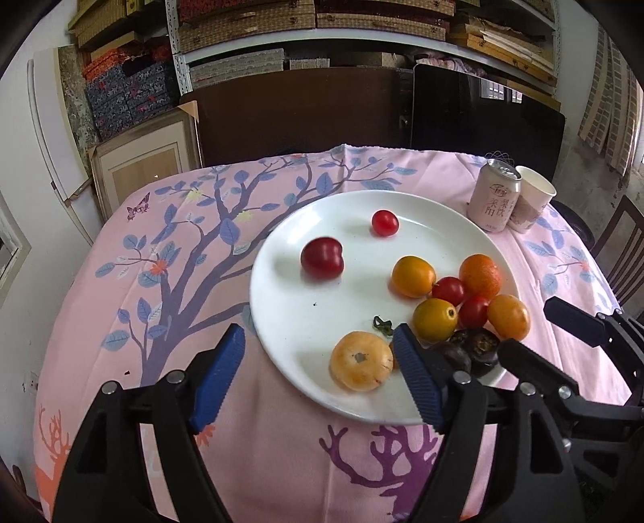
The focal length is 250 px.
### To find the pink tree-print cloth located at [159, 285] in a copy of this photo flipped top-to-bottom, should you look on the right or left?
left

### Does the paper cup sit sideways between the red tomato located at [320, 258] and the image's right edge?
yes

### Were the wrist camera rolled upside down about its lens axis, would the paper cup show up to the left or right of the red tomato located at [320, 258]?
left

